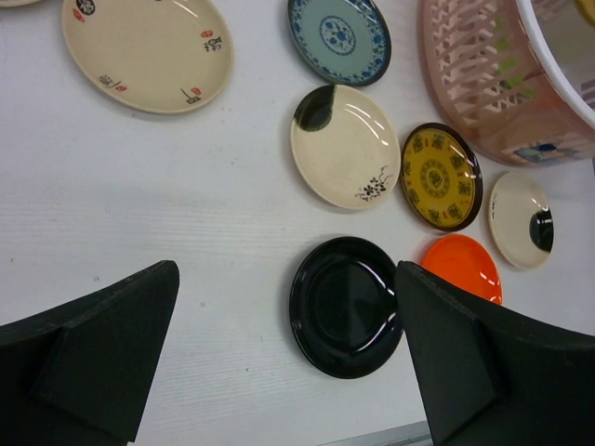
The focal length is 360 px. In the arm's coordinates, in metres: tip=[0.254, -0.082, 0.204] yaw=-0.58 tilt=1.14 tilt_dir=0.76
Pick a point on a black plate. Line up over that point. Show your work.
Black plate: at (346, 308)
Spot straight below the gripper: (193, 286)
Gap right in the picture ≈ 0.161 m
Gap up in the picture ≈ -0.021 m
Picture right, in the arm's axes = (cos(yaw), sin(yaw)) = (cos(-0.58), sin(-0.58)) = (0.836, -0.548)
Picture up, in the arm's axes = (-sin(yaw), cos(yaw)) = (0.548, 0.836)
Move = gap right · picture right + gap up · picture up = 0.161 · (0.836, -0.548) + (-0.021) · (0.548, 0.836) = (0.123, -0.106) m
New position = tip + move = (0.254, -0.082) + (0.123, -0.106) = (0.377, -0.188) m
Length of the move = √(0.123² + (-0.106)²) = 0.162 m
Lined up to begin with (within 0.02 m)? 0.162 ≥ 0.02, so no
